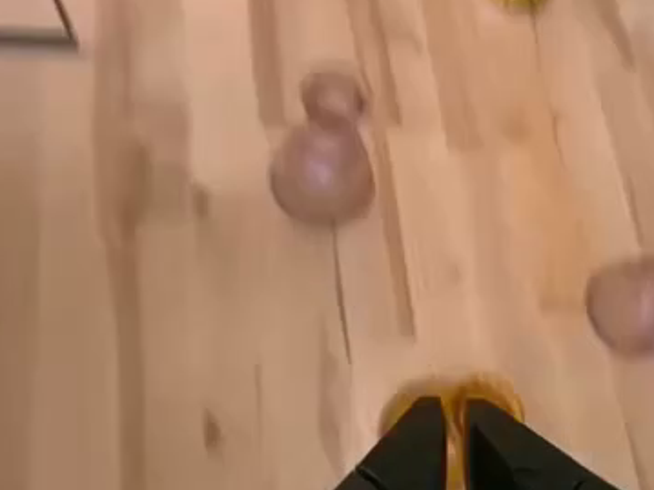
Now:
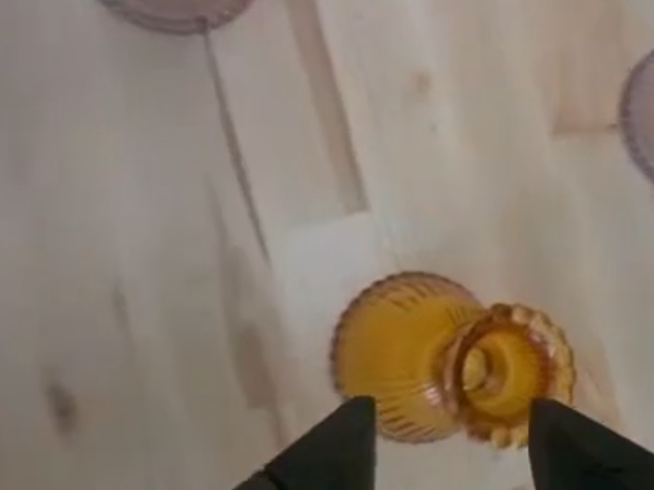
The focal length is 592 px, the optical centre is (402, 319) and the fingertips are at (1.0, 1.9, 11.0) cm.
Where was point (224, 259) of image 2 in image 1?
[323, 359]
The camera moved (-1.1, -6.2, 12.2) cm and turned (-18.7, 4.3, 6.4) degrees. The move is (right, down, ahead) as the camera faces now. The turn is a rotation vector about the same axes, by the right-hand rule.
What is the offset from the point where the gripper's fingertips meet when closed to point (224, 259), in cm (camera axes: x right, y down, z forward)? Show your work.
Same point in image 1: (323, 359)
Lens distortion: small
With the camera's turn undone = (323, 359) rotated by (18.7, -4.3, -6.4) degrees = (268, 174)
Shift in y = 174 − 259 = -85 px
Pixels from centre = 174 − 319 = -145 px
Depth = (focal length × move down − pixels from centre × move ahead) / shift = (592 × (-6.2) − (-145) × 12.2) / (-85) = (-3670.4 − (-1769)) / (-85) = -1901.4 / (-85) = 22.4 cm
Right of the camera = (x − centre x) × depth / focal length = (224 − 402) × 22.4 / 592 = -6.7 cm
Down from the camera = (y − centre y) × depth / focal length = (259 − 319) × 22.4 / 592 = -2.3 cm
Offset = (right, down, depth) − fingertips = (-6.7, -2.3, 22.4) − (1.0, 1.9, 11.0) = (-7.7, -4.2, 11.4) cm
Between the fingers? no
